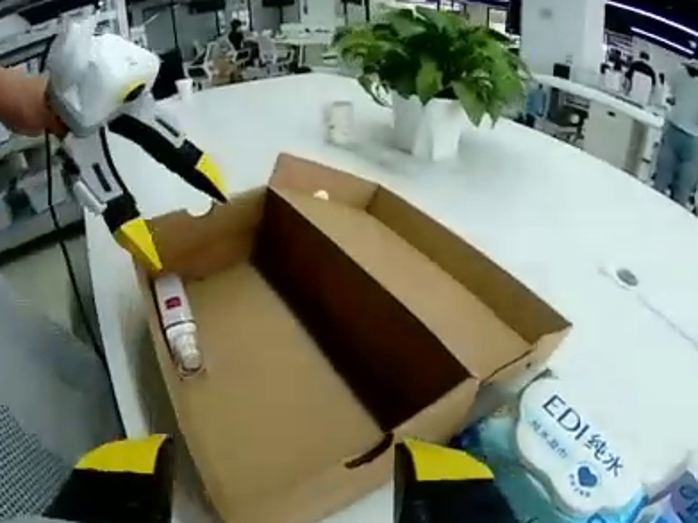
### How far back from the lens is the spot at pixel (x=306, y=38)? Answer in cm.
487.3 cm.

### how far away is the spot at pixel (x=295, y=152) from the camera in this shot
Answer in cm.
72.1 cm.

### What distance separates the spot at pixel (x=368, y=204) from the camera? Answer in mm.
481 mm.

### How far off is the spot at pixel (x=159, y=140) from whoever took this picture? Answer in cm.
28.5 cm.

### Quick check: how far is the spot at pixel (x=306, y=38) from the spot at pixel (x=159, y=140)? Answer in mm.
5609 mm.

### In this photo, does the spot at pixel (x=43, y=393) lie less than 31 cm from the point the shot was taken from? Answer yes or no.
Yes.

